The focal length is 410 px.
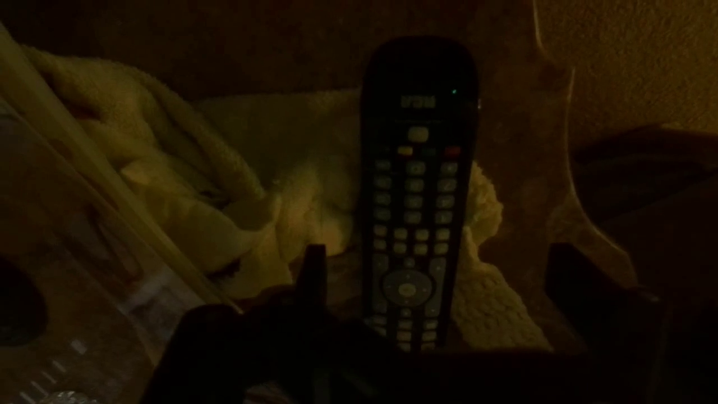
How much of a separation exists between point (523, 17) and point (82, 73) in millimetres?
200

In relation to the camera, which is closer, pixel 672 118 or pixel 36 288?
pixel 36 288

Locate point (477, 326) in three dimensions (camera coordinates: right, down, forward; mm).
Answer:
(74, 77, 260)

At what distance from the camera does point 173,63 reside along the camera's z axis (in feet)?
0.684

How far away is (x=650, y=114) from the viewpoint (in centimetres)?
70.2

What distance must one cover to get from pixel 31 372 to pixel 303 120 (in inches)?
13.02

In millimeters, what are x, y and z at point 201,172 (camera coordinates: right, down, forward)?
(-79, -16, 204)

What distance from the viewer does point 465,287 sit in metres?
0.242

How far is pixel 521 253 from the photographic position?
23.9 centimetres

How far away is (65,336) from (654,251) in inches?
27.49

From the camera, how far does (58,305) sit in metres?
0.301

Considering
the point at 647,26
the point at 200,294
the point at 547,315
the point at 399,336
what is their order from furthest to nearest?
the point at 647,26 > the point at 547,315 > the point at 399,336 > the point at 200,294

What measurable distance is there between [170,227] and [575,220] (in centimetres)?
20.4

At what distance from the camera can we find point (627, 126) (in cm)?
71.4

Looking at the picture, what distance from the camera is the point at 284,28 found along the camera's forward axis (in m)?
0.197

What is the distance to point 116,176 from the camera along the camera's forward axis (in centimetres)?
15.3

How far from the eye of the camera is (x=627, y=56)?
2.189 ft

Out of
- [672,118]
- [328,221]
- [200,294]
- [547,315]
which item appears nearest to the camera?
[200,294]

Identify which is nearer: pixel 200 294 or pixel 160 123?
pixel 200 294

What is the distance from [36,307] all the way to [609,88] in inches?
31.76

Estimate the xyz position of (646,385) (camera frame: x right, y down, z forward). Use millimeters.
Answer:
(51, 32, 73)

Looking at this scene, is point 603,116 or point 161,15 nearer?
point 161,15

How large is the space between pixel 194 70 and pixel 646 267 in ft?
2.110
